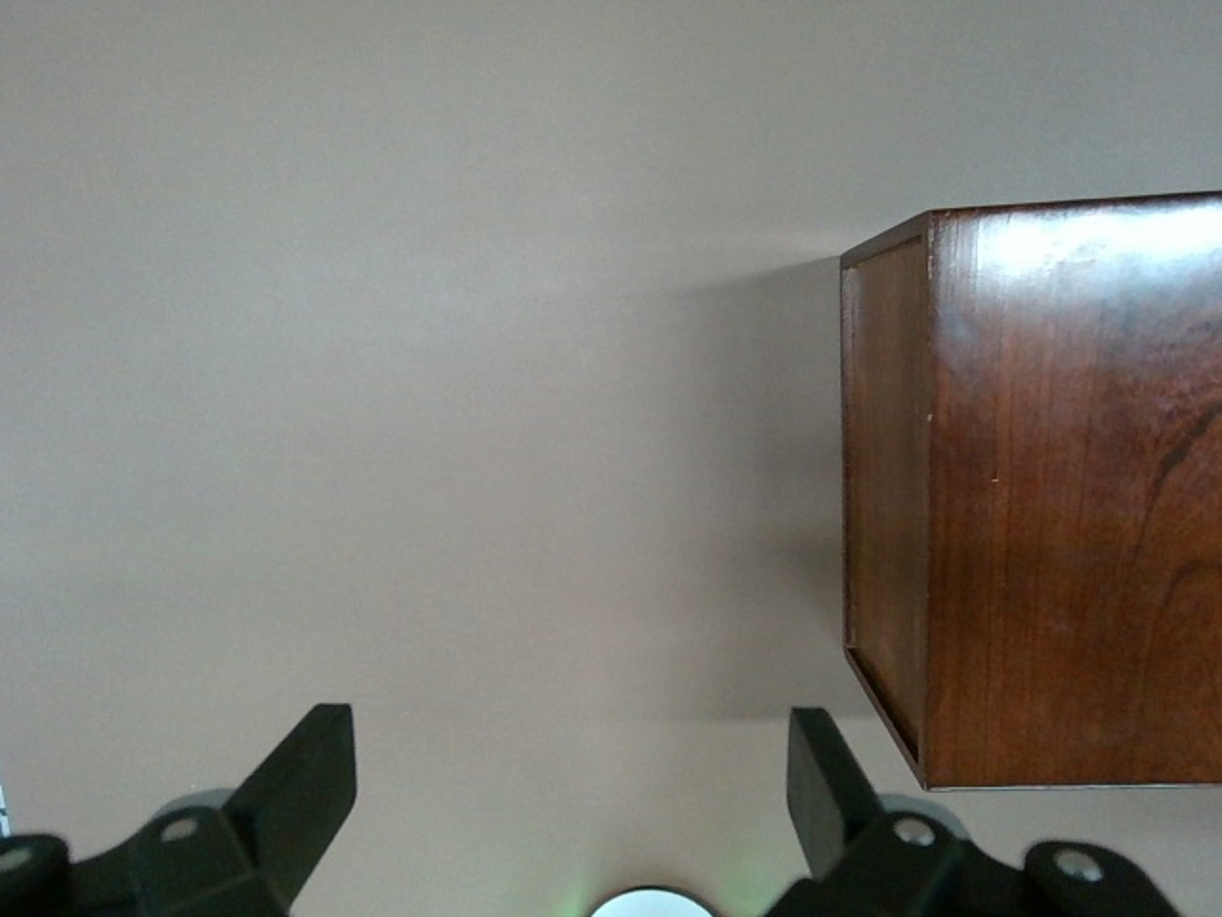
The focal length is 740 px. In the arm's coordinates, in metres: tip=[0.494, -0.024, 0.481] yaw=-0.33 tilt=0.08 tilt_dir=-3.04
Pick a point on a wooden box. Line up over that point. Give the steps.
Wooden box: at (1033, 344)
Spot straight below the gripper: (645, 470)
Error right in the picture ~ 0.223 m
Error up in the picture ~ 0.095 m
Picture right, in the arm's axes = (cos(yaw), sin(yaw)) = (cos(-0.33), sin(-0.33)) = (0.946, -0.324)
Picture up, in the arm's axes = (-sin(yaw), cos(yaw)) = (0.324, 0.946)
Move = error right * picture right + error up * picture up = 0.223 * (0.946, -0.324) + 0.095 * (0.324, 0.946) = (0.242, 0.018) m
New position = tip + move = (0.494, -0.024) + (0.242, 0.018) = (0.736, -0.006) m
Distance to move = sqrt(0.242**2 + 0.018**2) = 0.243 m
Lined up already (within 0.02 m)? 0.243 >= 0.02, so no
